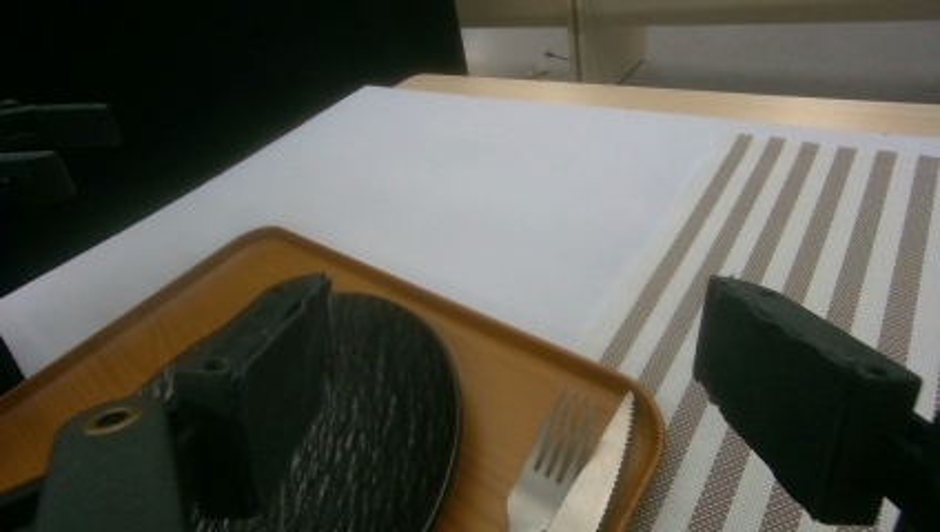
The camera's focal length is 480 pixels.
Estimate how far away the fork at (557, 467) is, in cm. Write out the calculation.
Real span ≈ 2.3 cm
Endpoints: (528, 454), (574, 475)
Span in pixels = √((574 - 528)² + (475 - 454)²) = 51 px
Distance from the camera = focal length × real span / span in pixels = 480 × 2.3 / 51 = 21.6 cm
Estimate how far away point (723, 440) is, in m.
0.22
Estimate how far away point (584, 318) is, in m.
0.29
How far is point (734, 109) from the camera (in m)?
0.44
